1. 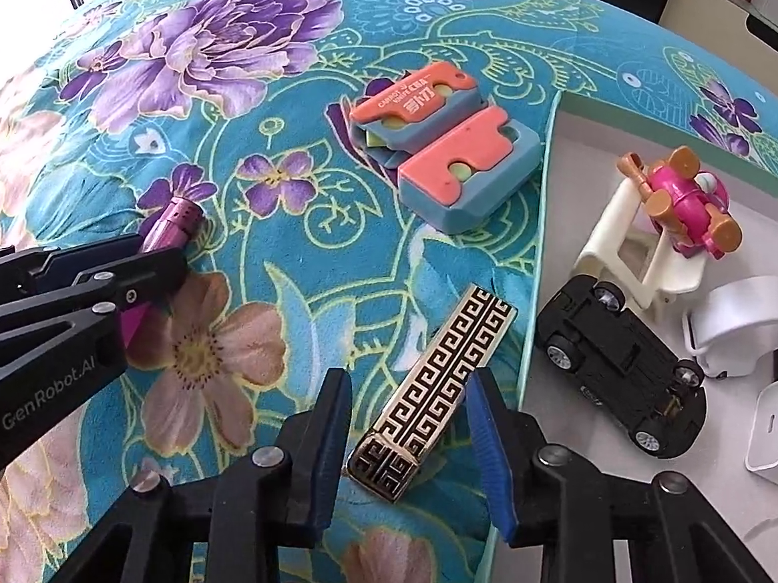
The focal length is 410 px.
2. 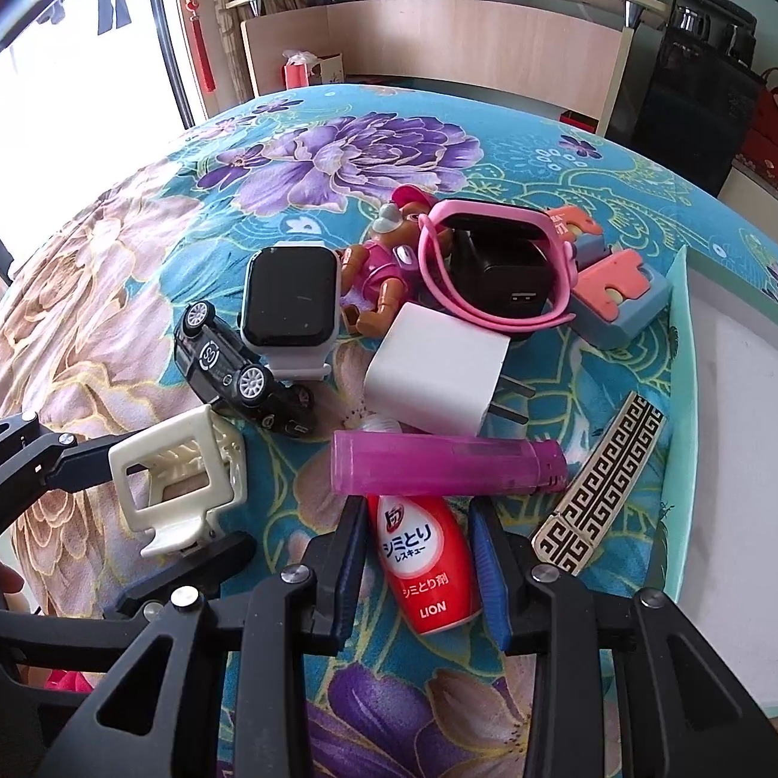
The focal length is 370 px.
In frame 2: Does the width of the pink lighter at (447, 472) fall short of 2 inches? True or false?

true

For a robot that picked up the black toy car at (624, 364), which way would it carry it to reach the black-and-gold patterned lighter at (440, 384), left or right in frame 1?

left

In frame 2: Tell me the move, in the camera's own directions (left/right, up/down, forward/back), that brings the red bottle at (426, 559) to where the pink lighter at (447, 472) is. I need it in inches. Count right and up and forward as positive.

(0.2, 0.9, 0.4)

